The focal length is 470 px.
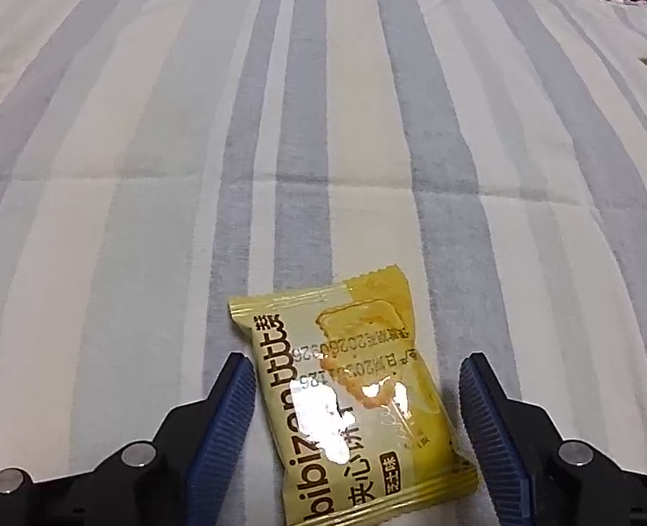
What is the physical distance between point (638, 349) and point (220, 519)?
154 mm

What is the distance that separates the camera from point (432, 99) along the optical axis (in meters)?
0.201

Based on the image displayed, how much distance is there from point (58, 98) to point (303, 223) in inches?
5.34

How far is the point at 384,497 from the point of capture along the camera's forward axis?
11.3cm

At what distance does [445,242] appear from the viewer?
16.1cm

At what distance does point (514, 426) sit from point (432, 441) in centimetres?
4.4

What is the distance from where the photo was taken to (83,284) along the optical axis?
0.140 m

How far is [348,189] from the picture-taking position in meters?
0.168

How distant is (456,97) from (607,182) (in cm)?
8.2

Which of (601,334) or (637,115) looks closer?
(601,334)

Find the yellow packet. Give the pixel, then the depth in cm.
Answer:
(359,419), 11.9 cm

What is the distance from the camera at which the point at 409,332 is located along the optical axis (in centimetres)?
13.3

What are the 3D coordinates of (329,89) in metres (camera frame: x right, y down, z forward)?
(0.002, -0.077, 0.198)

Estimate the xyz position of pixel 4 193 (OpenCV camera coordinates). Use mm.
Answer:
(-128, -26, 154)

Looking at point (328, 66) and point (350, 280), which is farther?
point (328, 66)

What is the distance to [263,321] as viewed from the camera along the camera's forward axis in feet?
0.438

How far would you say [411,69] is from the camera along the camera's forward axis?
0.214 meters

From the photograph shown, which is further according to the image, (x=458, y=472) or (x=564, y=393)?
(x=564, y=393)
